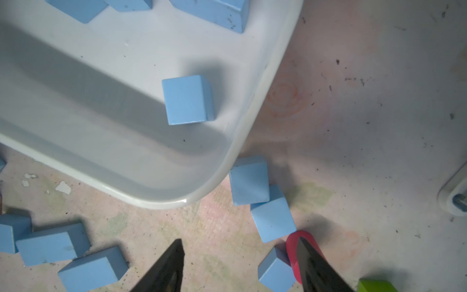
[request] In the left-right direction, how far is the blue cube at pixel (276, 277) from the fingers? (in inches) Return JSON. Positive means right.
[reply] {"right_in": 1.5}
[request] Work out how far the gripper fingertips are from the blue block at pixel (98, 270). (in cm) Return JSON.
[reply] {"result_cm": 16.9}
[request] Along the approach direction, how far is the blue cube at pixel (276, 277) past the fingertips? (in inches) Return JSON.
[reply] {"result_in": 1.1}
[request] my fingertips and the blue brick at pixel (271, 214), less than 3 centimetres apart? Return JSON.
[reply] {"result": false}
